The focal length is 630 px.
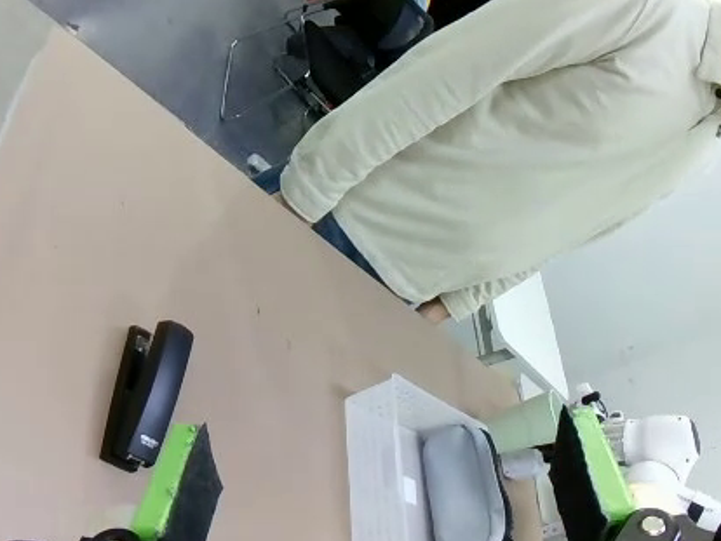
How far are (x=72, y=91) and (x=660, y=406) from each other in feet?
12.692

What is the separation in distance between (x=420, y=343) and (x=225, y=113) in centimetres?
169.9

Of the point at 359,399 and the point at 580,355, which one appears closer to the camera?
the point at 359,399

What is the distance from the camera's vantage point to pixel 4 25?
1.492m

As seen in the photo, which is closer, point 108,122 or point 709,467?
point 108,122

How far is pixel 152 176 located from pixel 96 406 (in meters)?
0.249

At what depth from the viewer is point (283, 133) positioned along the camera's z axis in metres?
2.747

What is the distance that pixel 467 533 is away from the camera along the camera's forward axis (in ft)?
2.484

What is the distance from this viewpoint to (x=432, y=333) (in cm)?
106.9

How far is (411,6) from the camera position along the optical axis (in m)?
2.357

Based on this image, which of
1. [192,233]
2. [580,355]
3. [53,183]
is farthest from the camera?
[580,355]

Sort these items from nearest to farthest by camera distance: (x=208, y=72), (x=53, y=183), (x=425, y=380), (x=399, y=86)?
(x=53, y=183)
(x=399, y=86)
(x=425, y=380)
(x=208, y=72)

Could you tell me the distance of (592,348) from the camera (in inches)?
159.70

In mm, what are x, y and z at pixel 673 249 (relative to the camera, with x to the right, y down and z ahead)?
(1783, -115, 3293)

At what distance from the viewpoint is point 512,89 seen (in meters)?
0.807

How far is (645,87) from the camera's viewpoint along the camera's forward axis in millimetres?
769

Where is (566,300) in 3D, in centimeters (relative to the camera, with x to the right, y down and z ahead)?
(128.5, 18.6, 377.1)

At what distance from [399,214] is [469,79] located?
0.234 metres

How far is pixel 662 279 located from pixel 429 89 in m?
3.211

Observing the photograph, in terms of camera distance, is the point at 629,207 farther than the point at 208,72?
No

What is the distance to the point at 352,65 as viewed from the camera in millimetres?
2421

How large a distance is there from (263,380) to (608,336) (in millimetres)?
3739

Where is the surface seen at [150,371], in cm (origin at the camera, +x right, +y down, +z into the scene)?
(-15.9, 7.7, 45.5)
